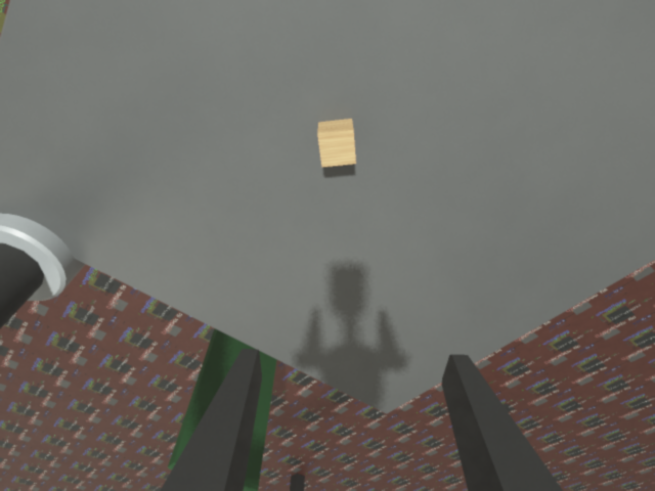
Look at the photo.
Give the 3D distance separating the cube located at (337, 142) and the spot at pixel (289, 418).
2300 mm.
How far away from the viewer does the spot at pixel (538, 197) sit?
308 mm.
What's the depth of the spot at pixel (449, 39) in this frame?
241 mm.
